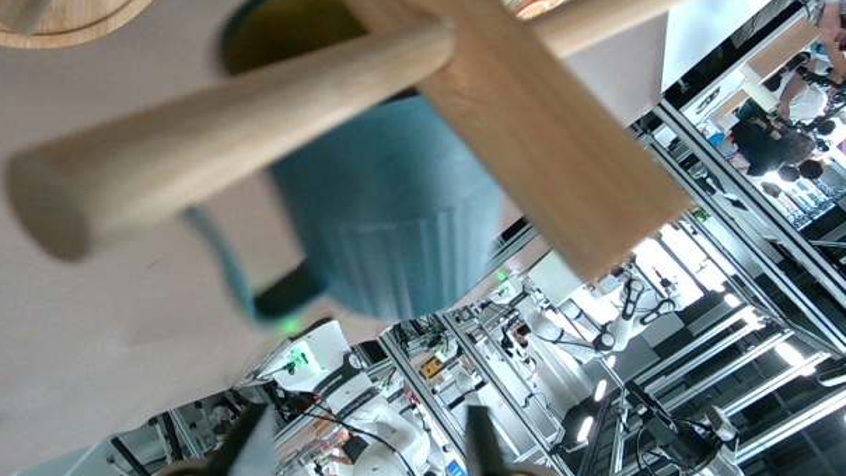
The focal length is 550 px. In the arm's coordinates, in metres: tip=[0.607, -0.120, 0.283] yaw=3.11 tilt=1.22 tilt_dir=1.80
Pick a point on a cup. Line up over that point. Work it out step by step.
Cup: at (385, 234)
Where the gripper would land: above the image
Offset right in the image ≈ 0.039 m
Offset up in the image ≈ 0.036 m, after correcting for the viewing angle (in raw pixels, the point is below the landing spot)
Image right, in the arm's axes = (cos(yaw), sin(yaw)) = (cos(3.11), sin(3.11)) = (-1.000, 0.032)
Image up, in the arm's axes = (-sin(yaw), cos(yaw)) = (-0.032, -1.000)
Move = offset right · image right + offset up · image up = 0.039 · (-1.000, 0.032) + 0.036 · (-0.032, -1.000) = (-0.040, -0.035) m
Target = tip + move = (0.607, -0.120) + (-0.040, -0.035) = (0.567, -0.155) m
Length of the move = √((-0.040)² + (-0.035)²) = 0.053 m
Lined up before moving (within 0.02 m)? 0.053 ≥ 0.02, so no
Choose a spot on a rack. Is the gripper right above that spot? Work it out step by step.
Rack: at (510, 88)
Where the gripper would land: above the image
Offset right in the image ≈ 0.062 m
Offset up in the image ≈ 0.094 m, after correcting for the viewing angle (in raw pixels, the point is below the landing spot)
Image right, in the arm's axes = (cos(yaw), sin(yaw)) = (cos(3.11), sin(3.11)) = (-1.000, 0.032)
Image up, in the arm's axes = (-sin(yaw), cos(yaw)) = (-0.032, -1.000)
Move = offset right · image right + offset up · image up = 0.062 · (-1.000, 0.032) + 0.094 · (-0.032, -1.000) = (-0.065, -0.092) m
Target = tip + move = (0.607, -0.120) + (-0.065, -0.092) = (0.542, -0.212) m
Length of the move = √((-0.065)² + (-0.092)²) = 0.113 m
Lined up (within 0.02 m)? 0.113 ≥ 0.02, so no
